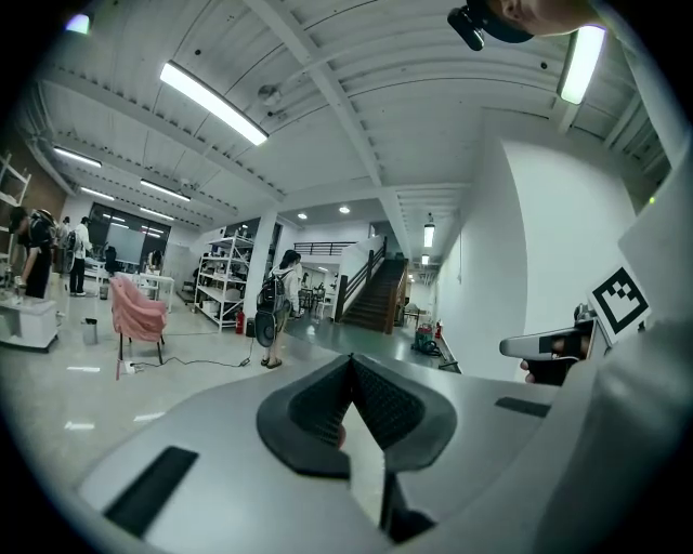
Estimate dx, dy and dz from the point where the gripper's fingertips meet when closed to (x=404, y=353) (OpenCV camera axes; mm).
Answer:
(901, 1243, 2334)

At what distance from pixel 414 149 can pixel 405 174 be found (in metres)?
0.46

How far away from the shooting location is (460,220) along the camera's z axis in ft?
8.39

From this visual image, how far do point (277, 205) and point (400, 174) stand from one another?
8.022 ft

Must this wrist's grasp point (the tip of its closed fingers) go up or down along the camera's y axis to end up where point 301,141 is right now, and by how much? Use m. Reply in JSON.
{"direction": "up", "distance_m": 1.727}

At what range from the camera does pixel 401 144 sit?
157.7 cm

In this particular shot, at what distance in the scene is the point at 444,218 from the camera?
3020 mm

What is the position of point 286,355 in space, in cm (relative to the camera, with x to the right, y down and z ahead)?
(-98.4, 128.9, 234.0)

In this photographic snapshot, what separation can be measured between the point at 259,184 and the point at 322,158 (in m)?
1.34

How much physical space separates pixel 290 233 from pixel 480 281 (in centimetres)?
866.6

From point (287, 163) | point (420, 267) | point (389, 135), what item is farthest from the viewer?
point (420, 267)

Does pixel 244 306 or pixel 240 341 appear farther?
pixel 244 306

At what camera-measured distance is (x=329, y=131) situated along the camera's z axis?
59.92 inches

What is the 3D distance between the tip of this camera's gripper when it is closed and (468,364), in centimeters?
202.3

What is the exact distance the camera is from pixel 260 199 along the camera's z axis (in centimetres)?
330.0

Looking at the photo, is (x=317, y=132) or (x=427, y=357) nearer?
(x=317, y=132)

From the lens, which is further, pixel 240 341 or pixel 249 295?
pixel 249 295

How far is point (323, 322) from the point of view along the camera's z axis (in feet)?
12.92

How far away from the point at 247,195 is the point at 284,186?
1101 millimetres

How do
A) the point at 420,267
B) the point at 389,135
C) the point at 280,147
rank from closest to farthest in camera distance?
the point at 389,135, the point at 280,147, the point at 420,267

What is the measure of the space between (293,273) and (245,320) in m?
1.90

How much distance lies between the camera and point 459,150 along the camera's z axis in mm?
1433

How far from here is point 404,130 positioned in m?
1.37

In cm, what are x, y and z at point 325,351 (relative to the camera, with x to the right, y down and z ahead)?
(-33.9, 112.1, 223.5)

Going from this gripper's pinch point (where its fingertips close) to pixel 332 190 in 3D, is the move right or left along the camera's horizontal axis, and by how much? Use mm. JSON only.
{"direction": "left", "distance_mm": 266}

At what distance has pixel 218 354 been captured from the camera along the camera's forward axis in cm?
180.2

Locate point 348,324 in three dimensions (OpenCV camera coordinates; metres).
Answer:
(-0.016, 1.340, 4.267)
